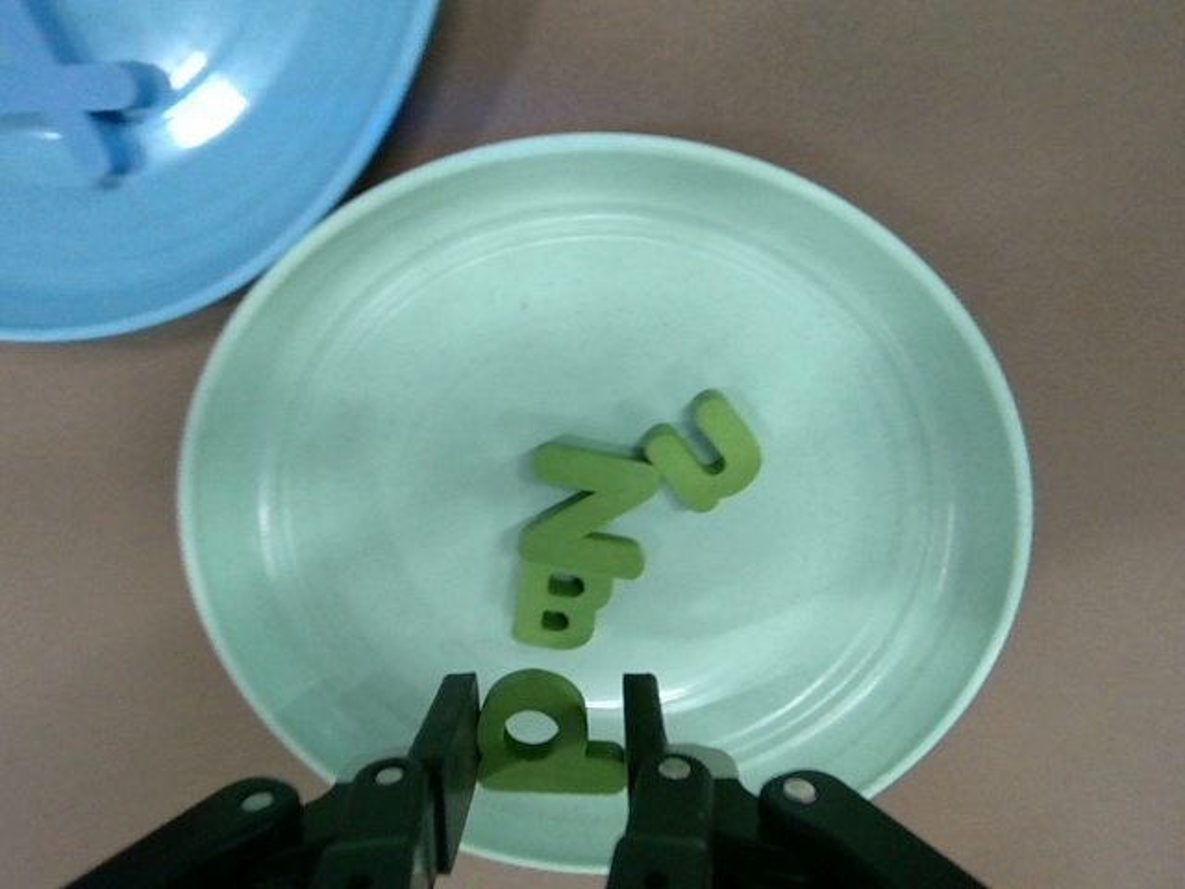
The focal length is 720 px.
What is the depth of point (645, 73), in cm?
15.2
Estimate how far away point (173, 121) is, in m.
0.154
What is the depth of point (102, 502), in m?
0.197
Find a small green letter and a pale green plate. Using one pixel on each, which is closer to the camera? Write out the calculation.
Small green letter: at (565, 763), depth ~ 14.4 cm
Pale green plate: at (528, 291), depth ~ 16.4 cm
Comparison: 14.4 < 16.4
Closer: small green letter
